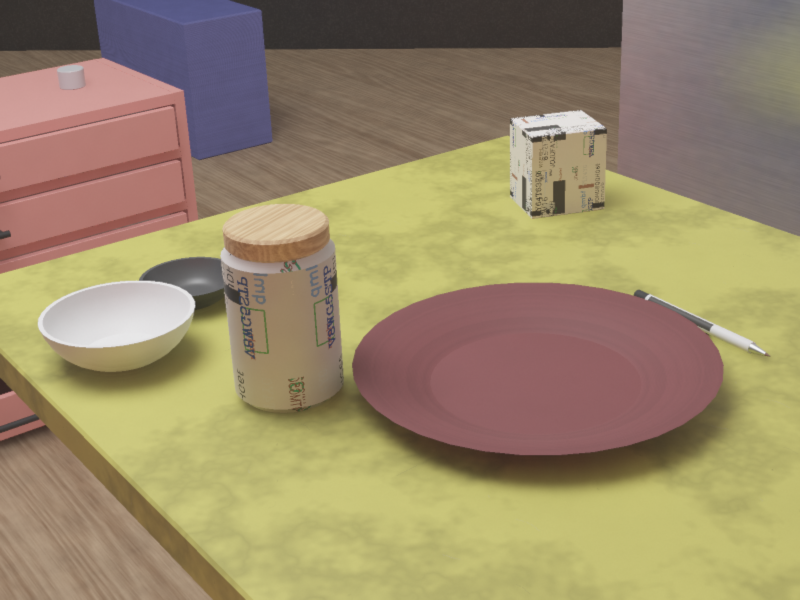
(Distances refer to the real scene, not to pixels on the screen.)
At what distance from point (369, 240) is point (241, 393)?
297 millimetres

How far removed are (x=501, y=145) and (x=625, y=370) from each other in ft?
1.682

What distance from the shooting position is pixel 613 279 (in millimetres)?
1008

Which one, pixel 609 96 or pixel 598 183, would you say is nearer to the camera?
pixel 598 183

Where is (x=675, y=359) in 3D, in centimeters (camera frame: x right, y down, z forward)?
(18.6, 4.0, 85.5)

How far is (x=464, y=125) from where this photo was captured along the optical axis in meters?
3.499

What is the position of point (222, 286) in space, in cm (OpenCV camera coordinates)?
(-13.6, -1.0, 97.3)

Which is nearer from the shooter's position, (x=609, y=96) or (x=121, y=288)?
(x=121, y=288)

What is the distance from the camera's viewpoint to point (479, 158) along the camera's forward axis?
1292 millimetres

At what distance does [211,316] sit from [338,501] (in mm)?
280

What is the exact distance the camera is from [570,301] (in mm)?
938

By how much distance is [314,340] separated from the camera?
81.5cm

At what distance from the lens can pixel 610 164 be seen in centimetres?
315.6

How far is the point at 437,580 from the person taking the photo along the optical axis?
2.193ft

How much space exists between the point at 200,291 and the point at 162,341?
0.458 ft

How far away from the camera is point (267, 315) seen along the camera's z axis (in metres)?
0.800

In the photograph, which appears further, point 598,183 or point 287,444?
point 598,183
